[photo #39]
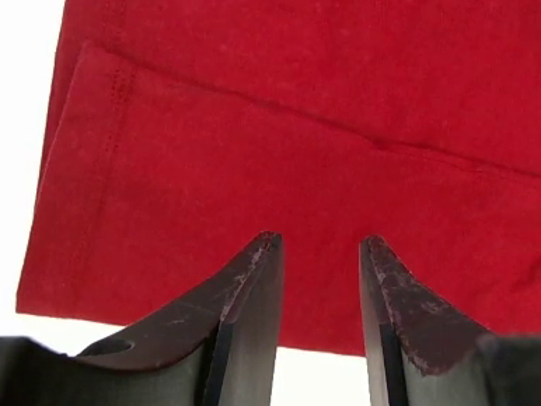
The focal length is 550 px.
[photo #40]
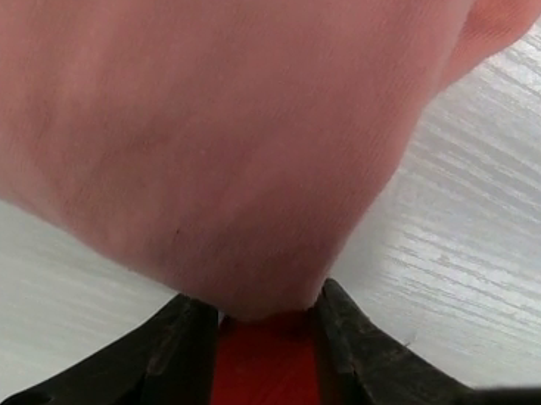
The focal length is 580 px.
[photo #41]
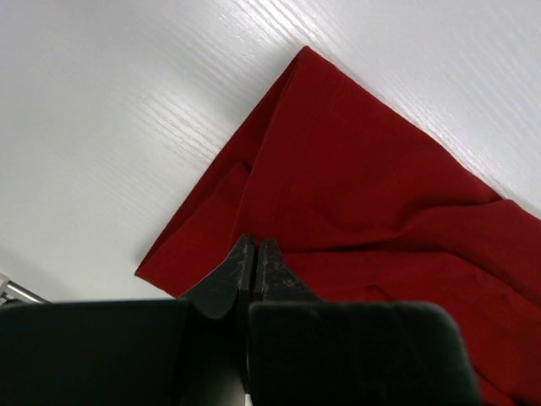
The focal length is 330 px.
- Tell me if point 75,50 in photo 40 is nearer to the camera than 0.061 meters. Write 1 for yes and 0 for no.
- 0
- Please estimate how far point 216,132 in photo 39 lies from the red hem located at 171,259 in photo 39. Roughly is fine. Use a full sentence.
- The distance of point 216,132 in photo 39 from the red hem located at 171,259 in photo 39 is about 0.07 meters.
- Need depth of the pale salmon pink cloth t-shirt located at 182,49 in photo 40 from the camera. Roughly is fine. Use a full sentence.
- The distance between the camera and the pale salmon pink cloth t-shirt located at 182,49 in photo 40 comes out to 0.09 meters.
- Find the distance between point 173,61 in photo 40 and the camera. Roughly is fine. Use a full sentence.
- The scene depth at point 173,61 in photo 40 is 0.09 meters.
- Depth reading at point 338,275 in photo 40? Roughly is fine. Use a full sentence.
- The range from the camera to point 338,275 in photo 40 is 0.14 meters.
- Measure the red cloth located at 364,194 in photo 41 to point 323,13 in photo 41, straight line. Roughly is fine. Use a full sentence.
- The estimated distance from point 323,13 in photo 41 to the red cloth located at 364,194 in photo 41 is 0.12 meters.
